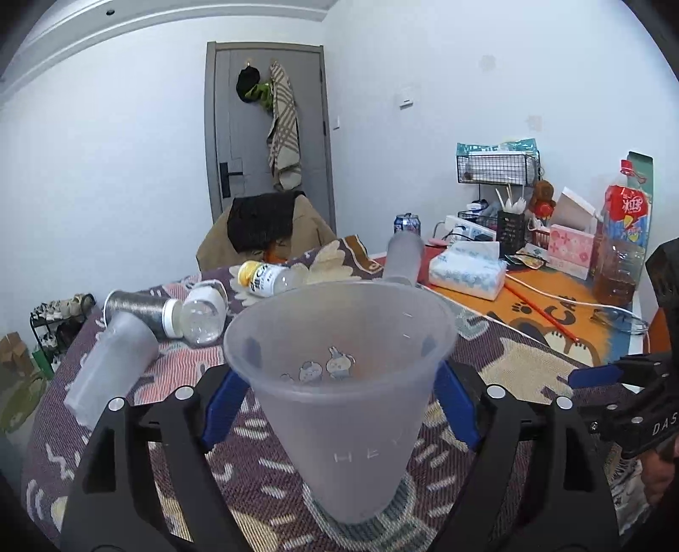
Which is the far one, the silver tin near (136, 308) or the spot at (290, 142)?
The spot at (290, 142)
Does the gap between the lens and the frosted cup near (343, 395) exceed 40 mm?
Yes
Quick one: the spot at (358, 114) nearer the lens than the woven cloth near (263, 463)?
No
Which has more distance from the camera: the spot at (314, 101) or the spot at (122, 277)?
The spot at (314, 101)
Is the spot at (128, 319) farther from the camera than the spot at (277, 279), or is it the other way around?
The spot at (277, 279)
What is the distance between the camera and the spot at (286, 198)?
~1001 mm
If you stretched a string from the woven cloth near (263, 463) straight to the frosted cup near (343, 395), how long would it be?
~171 mm
